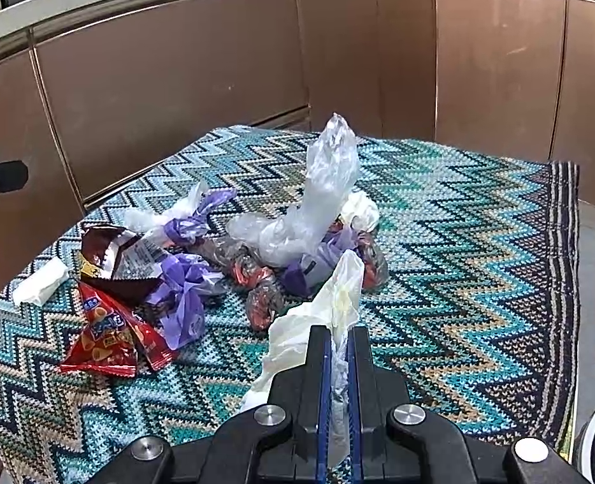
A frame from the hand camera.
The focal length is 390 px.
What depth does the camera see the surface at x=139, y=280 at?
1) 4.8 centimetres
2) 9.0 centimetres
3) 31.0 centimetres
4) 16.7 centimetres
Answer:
3
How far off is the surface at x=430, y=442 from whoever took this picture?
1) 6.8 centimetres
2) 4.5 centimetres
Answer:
1
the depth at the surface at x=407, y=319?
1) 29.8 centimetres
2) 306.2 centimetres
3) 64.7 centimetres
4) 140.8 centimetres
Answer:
1
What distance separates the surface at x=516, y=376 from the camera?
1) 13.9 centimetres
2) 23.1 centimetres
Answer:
2
